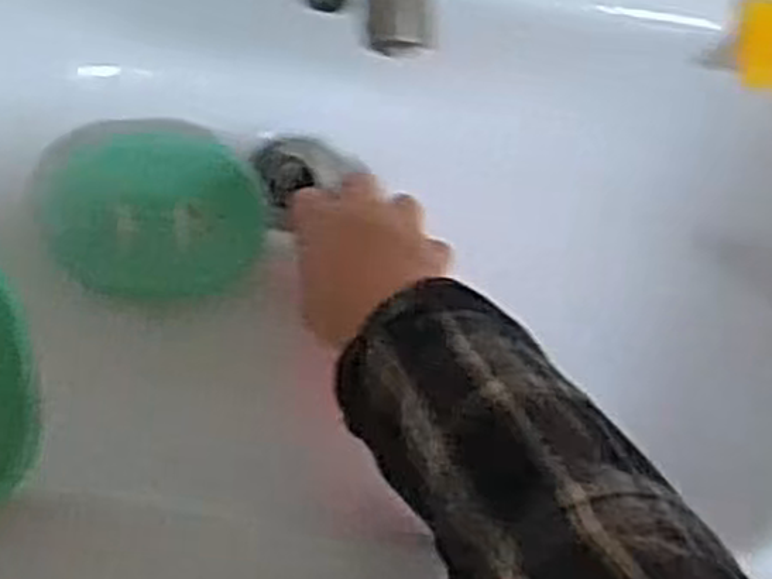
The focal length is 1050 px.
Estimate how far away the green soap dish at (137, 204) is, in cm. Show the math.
Edges: (34, 215), (272, 215)
Real size ≈ 14.7 cm
Size in pixels = 272 - 34 = 238 px
Distance = focal length * real size / size in pixels = 1050 * 14.7 / 238 = 64.9 cm
